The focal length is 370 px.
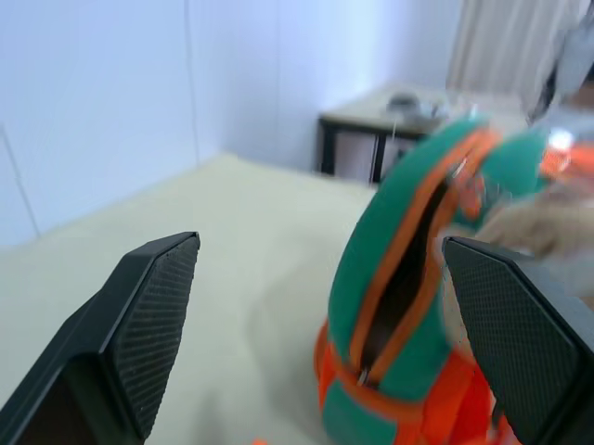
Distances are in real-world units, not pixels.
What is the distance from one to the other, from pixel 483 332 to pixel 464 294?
13 millimetres

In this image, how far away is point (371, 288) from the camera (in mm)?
196

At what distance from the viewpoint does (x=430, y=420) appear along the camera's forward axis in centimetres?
19.6

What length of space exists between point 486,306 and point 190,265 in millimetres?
73

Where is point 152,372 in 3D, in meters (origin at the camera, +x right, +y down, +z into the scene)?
(-0.028, 0.029, 0.071)

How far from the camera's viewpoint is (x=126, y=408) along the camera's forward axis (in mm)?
63

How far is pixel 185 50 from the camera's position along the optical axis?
688 millimetres

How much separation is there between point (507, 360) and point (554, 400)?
12 mm

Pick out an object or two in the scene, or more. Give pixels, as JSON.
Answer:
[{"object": "dark side table", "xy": [390, 120]}]

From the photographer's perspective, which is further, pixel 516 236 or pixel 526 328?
pixel 516 236

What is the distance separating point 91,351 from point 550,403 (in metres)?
0.078

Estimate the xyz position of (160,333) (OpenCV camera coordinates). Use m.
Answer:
(-0.028, 0.023, 0.075)

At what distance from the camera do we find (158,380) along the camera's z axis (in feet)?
0.242

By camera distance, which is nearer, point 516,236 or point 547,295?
point 547,295

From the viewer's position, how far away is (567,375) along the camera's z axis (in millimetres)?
60

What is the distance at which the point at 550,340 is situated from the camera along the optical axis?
63 mm

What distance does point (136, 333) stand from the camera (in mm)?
65
